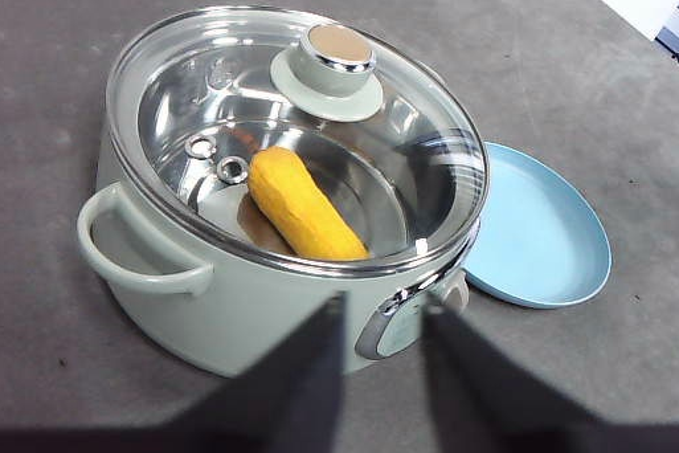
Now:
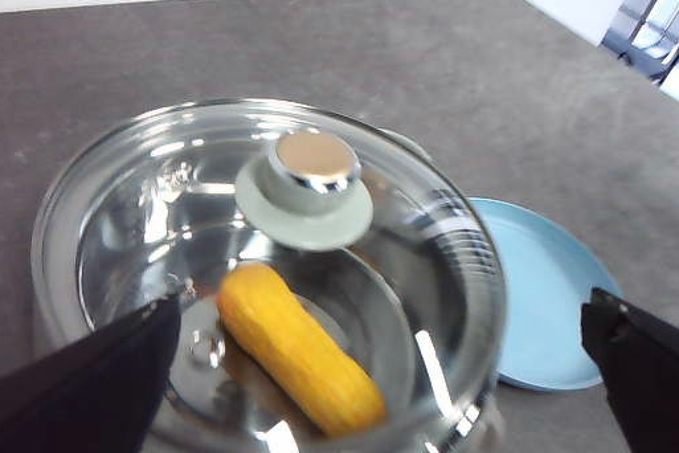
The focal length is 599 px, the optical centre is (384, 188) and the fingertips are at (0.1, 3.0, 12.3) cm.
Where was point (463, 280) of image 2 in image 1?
[454, 178]
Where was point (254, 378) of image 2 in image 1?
[269, 237]
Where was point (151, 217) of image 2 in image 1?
[202, 96]
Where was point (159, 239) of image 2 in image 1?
[208, 121]
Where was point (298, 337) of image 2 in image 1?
[308, 204]
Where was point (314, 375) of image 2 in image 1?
[317, 234]
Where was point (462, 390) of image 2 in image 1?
[433, 250]
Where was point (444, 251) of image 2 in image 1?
[441, 154]
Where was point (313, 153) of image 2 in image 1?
[338, 42]
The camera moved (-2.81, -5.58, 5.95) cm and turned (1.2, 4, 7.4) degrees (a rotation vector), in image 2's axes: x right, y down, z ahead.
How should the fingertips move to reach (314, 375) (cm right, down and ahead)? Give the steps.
In image 1: (317, 234)
Lens distortion: small
Without the rotation = (317, 234) rotated by (-1.2, -4, -7.4) degrees = (282, 258)
Parallax in y = 258 − 375 = -117 px
Pixels from centre = 258 − 188 = 70 px
Depth = (focal length × move down − pixels from centre × move ahead) ÷ parallax = (599 × (-5.58) − 70 × 5.95) ÷ (-117) = (-3342.42 − 416.5) ÷ (-117) = -3758.92 ÷ (-117) = 32.1 cm
Right of the camera = (x − centre x) × depth ÷ focal length = (314 − 384) × 32.1 ÷ 599 = -3.8 cm
Down from the camera = (y − centre y) × depth ÷ focal length = (375 − 188) × 32.1 ÷ 599 = 10.0 cm
Offset = (right, down, depth) − fingertips = (-3.8, 10.0, 32.1) − (0.1, 3.0, 12.3) = (-3.9, 7.0, 19.8) cm
Would the fingertips close on that exact spot? no
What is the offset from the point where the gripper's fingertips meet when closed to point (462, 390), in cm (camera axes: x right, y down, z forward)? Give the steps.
In image 1: (433, 250)
Lens distortion: small
Without the rotation = (433, 250) rotated by (-1.2, -4, -7.4) degrees = (400, 258)
Parallax in y = 258 − 390 = -132 px
Pixels from centre = 258 − 188 = 70 px
Depth = (focal length × move down − pixels from centre × move ahead) ÷ parallax = (599 × (-5.58) − 70 × 5.95) ÷ (-132) = (-3342.42 − 416.5) ÷ (-132) = -3758.92 ÷ (-132) = 28.5 cm
Right of the camera = (x − centre x) × depth ÷ focal length = (462 − 384) × 28.5 ÷ 599 = 3.7 cm
Down from the camera = (y − centre y) × depth ÷ focal length = (390 − 188) × 28.5 ÷ 599 = 9.6 cm
Offset = (right, down, depth) − fingertips = (3.7, 9.6, 28.5) − (0.1, 3.0, 12.3) = (3.6, 6.6, 16.2) cm
Would the fingertips close on that exact spot? no
